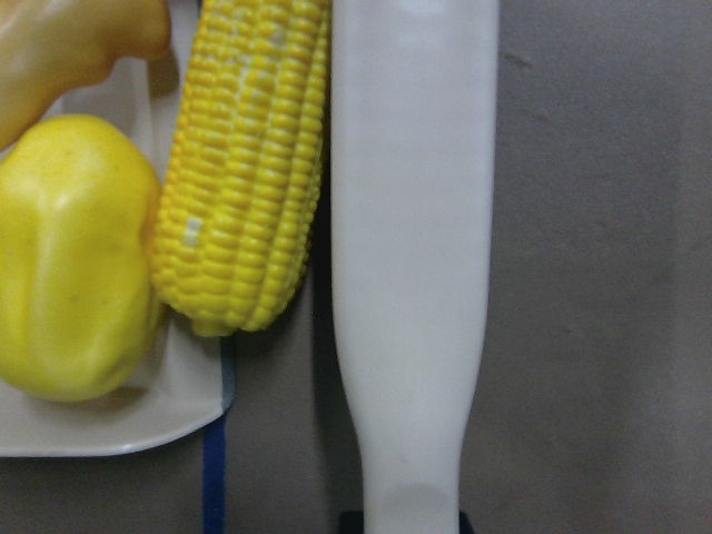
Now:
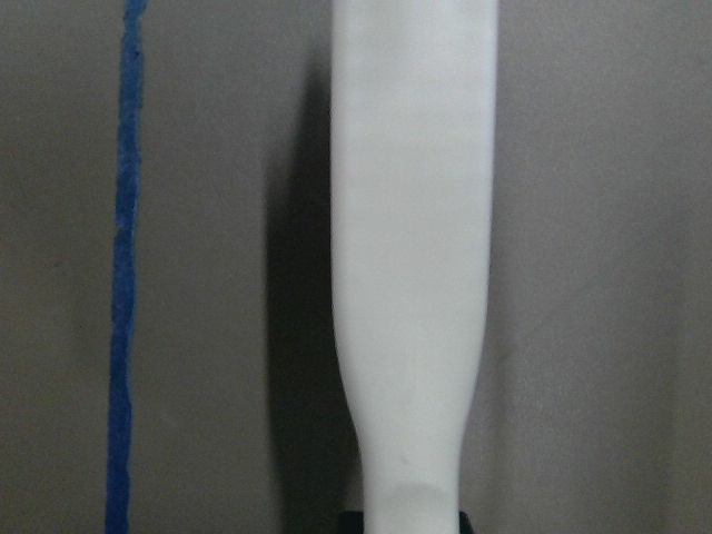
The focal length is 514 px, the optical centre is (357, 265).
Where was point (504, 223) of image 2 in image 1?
[667, 105]
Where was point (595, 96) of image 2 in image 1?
out of view
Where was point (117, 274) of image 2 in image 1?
hidden
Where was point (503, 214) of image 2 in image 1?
[666, 94]
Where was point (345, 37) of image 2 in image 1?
moved
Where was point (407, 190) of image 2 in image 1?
moved
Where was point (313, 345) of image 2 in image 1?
hidden
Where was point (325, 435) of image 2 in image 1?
hidden
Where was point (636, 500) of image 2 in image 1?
out of view
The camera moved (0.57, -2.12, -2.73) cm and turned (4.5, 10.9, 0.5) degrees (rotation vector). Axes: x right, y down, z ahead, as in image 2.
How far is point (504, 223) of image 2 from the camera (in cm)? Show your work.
In image 1: (667, 105)
Lens distortion: small
Without the rotation = (667, 105) rotated by (-4.5, -10.9, -0.5) degrees = (540, 158)
Shift in y = 158 − 223 = -65 px
Pixels from centre = 158 − 265 = -107 px
Depth = (focal length × move down − pixels from centre × move ahead) ÷ shift = (514 × (-2.12) − (-107) × (-2.73)) ÷ (-65) = (-1089.68 − 292.11) ÷ (-65) = -1381.79 ÷ (-65) = 21.3 cm
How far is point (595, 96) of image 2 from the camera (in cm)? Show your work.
In image 1: out of view, so can't triangulate
Depth ≈ 21.1 cm
